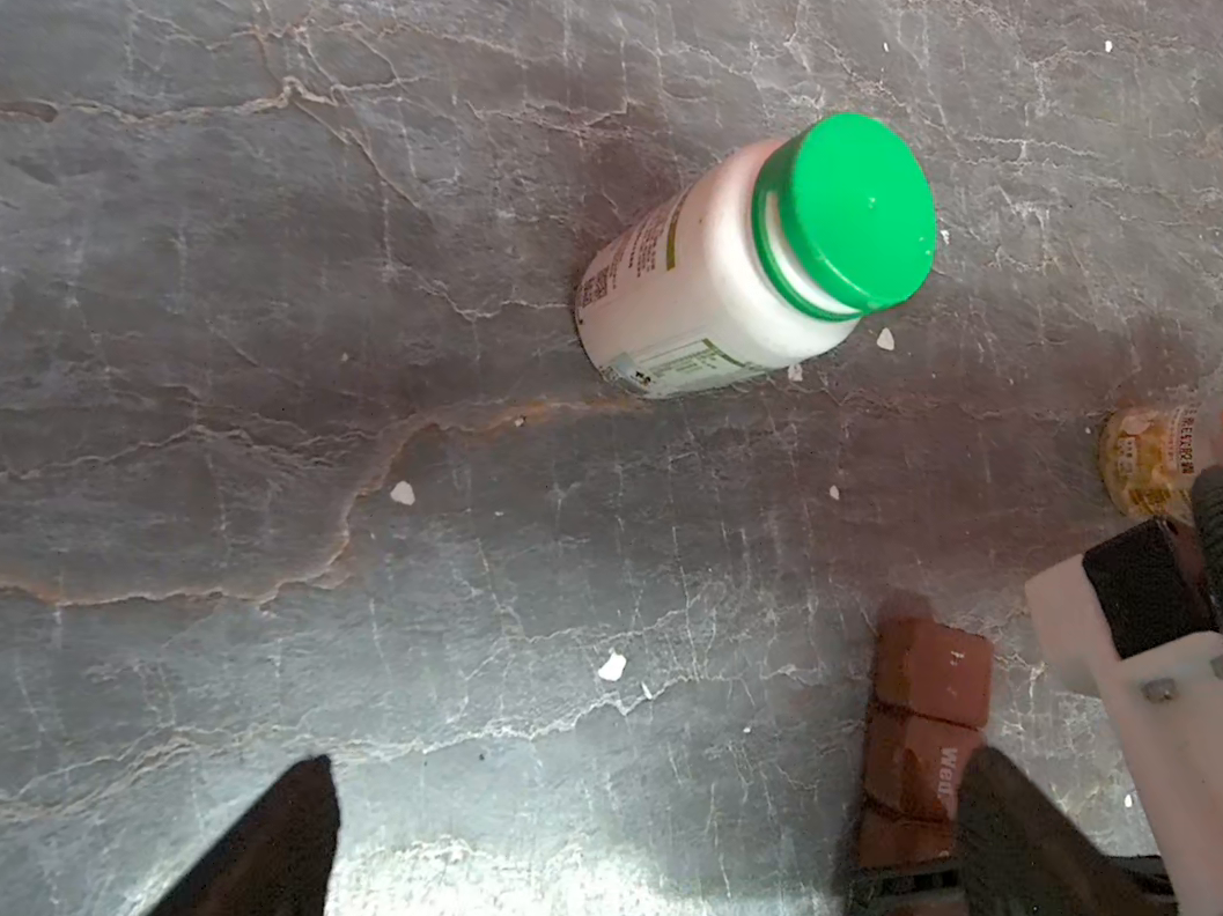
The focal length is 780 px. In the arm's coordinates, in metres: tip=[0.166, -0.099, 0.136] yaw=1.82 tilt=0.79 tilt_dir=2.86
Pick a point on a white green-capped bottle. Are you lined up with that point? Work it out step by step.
White green-capped bottle: at (735, 276)
Going straight down, the gripper lands at: (410, 649)
Error right in the picture: about 0.049 m
Error up in the picture: about 0.080 m
Picture right, in the arm's axes = (cos(yaw), sin(yaw)) = (cos(1.82), sin(1.82)) = (-0.247, 0.969)
Picture up, in the arm's axes = (-sin(yaw), cos(yaw)) = (-0.969, -0.247)
Move = error right * picture right + error up * picture up = 0.049 * (-0.247, 0.969) + 0.080 * (-0.969, -0.247) = (-0.090, 0.028) m
New position = tip + move = (0.166, -0.099) + (-0.090, 0.028) = (0.076, -0.071) m
Distance to move = sqrt((-0.090)^2 + 0.028^2) = 0.094 m
Lined up (within 0.02 m)? 0.094 >= 0.02, so no
